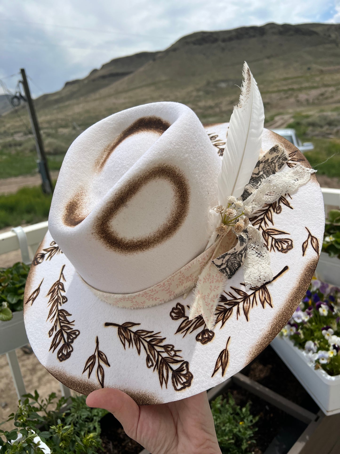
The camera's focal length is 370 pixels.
Query: 20 mm of clearance, enough for the white feather? (yes/no)
Result: No.
Query: 400 mm of clearance, enough for the pinched hat crown at 135,197? (yes/no)
Result: Yes.
Query: 800 mm of clearance, enough for the white cowboy hat? (yes/no)
Result: Yes.
Query: how far is the pinched hat crown at 135,197 from the white cowboy hat at 171,250 in real life
Give it in mm.
Result: The Euclidean distance from the white cowboy hat at 171,250 to the pinched hat crown at 135,197 measures 65 mm.
